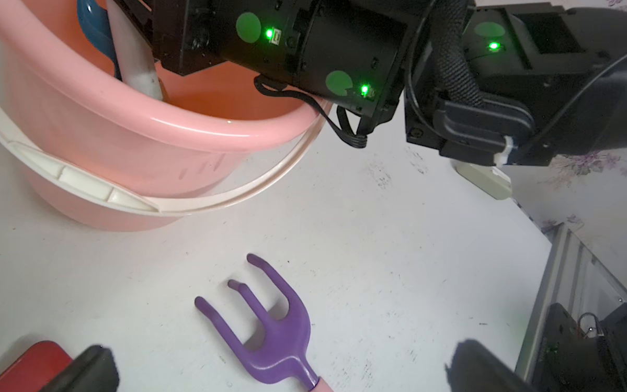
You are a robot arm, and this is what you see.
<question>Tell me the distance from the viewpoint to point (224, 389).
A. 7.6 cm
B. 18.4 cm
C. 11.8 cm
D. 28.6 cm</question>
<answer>D</answer>
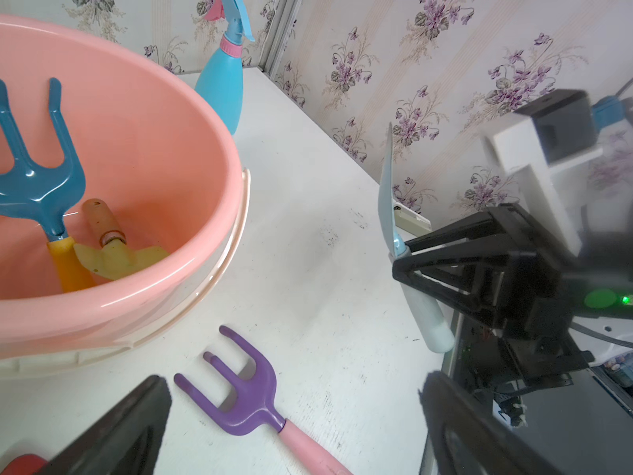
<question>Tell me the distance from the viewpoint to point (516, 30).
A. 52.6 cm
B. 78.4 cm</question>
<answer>A</answer>
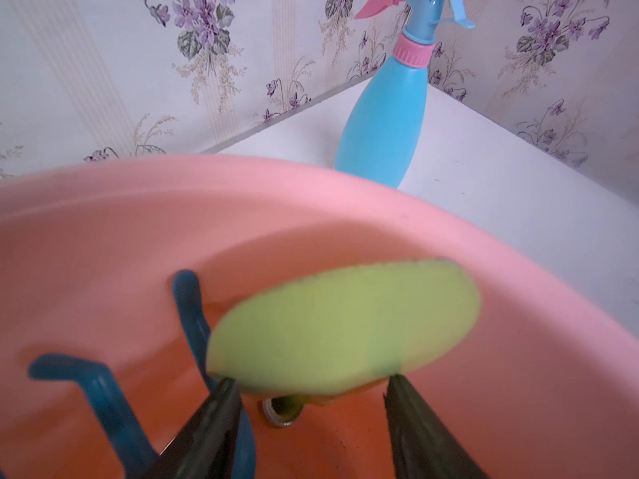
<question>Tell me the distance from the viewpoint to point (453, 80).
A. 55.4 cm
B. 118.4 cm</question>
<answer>A</answer>
